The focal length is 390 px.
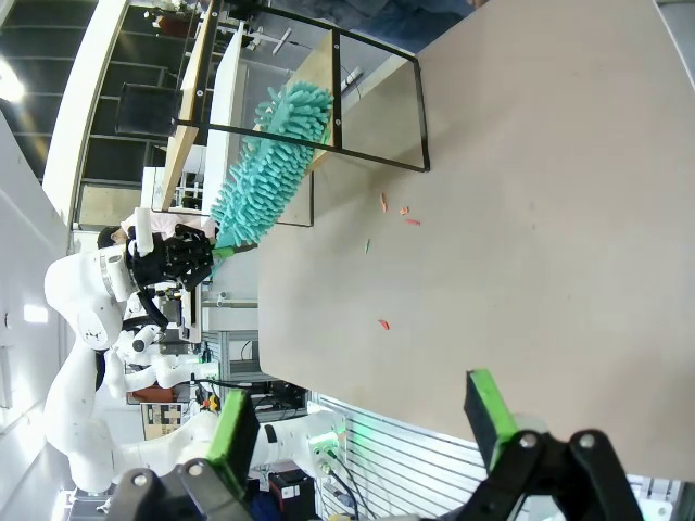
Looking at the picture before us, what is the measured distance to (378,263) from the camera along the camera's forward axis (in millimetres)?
666

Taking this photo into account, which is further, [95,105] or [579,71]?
[95,105]

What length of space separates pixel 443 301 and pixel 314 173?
509 mm

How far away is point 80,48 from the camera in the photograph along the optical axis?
4191mm

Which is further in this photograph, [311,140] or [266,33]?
[266,33]

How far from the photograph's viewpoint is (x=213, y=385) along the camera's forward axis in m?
2.437

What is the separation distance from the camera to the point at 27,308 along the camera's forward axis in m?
3.154

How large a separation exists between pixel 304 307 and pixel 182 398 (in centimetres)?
274.5

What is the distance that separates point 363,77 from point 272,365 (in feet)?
6.666

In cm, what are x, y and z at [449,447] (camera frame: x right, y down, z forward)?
(19.3, 34.5, 68.0)

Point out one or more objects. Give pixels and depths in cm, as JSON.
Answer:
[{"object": "shelf", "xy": [317, 67], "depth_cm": 54.3}, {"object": "duster", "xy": [266, 169], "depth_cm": 52.9}]

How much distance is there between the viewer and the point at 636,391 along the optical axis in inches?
11.20

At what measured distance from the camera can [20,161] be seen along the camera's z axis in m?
2.630

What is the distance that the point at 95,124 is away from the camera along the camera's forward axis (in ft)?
14.726

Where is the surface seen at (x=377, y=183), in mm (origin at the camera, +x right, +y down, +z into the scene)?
(51, -149, 680)

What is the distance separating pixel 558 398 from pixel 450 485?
41.6 centimetres

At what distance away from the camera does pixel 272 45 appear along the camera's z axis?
3.664 metres

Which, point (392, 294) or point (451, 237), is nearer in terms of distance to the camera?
point (451, 237)
